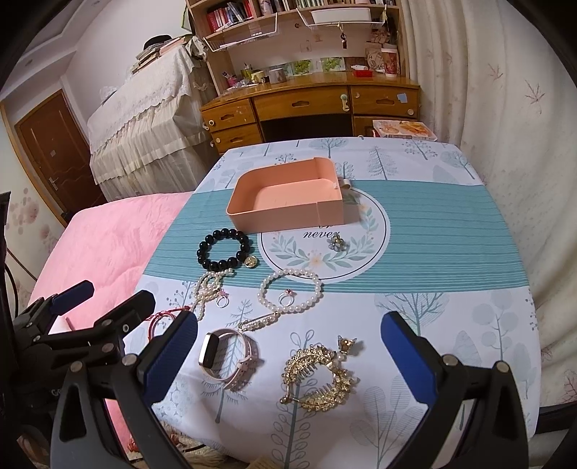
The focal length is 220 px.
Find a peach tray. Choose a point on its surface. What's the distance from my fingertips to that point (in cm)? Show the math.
Where the fingertips would meet: pixel (291, 309), depth ≈ 12.9 cm
Peach tray: pixel (299, 194), depth ≈ 38.7 cm
Forward = object depth − fingertip depth = 38.7 − 12.9 = 25.8 cm
Right of the fingertips ≈ 1.7 cm
Down from the fingertips ≈ -13.3 cm
Distance = √(forward² + right² + down²) = √(25.8² + 1.7² + (-13.3)²) = 29.1 cm
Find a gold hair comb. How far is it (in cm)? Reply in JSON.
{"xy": [301, 365], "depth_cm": 21.1}
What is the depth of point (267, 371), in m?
0.216
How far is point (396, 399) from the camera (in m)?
0.165
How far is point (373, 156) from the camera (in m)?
0.428
